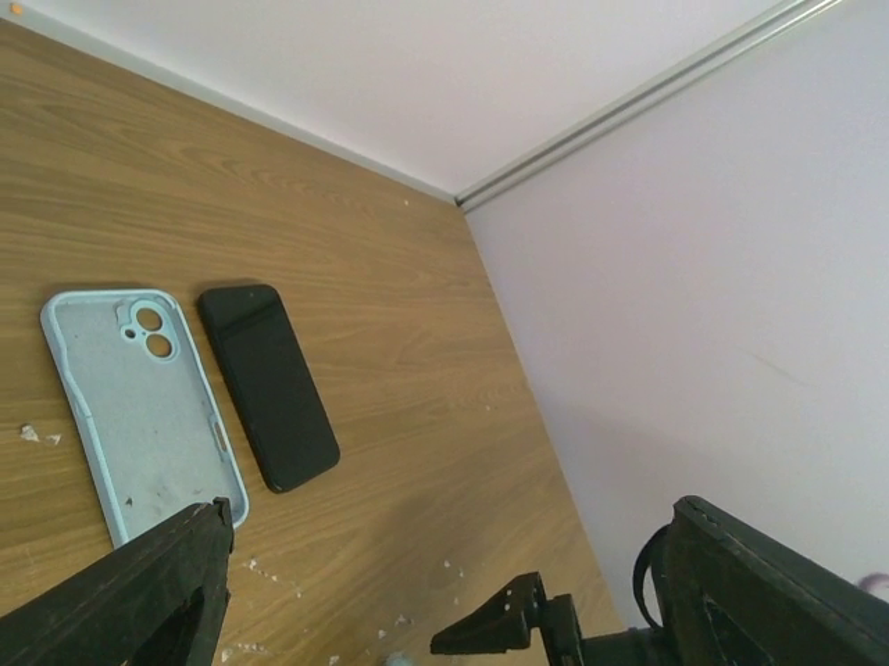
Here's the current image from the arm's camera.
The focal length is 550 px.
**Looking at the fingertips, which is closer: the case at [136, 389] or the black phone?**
The case

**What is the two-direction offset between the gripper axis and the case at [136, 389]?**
Left by 6.8 inches, down by 3.3 inches

